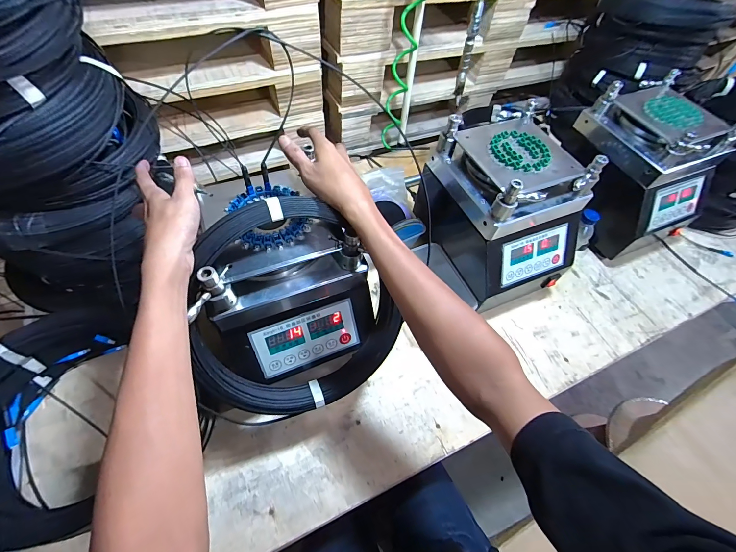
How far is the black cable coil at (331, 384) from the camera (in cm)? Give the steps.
Edge pixels: (295, 197), (295, 415)
Real size: about 29.0 cm
Apparent size = 415 - 197 = 218 px
Focal length: about 320 px
Depth = focal length * real size / apparent size = 320 * 29.0 / 218 = 42.6 cm
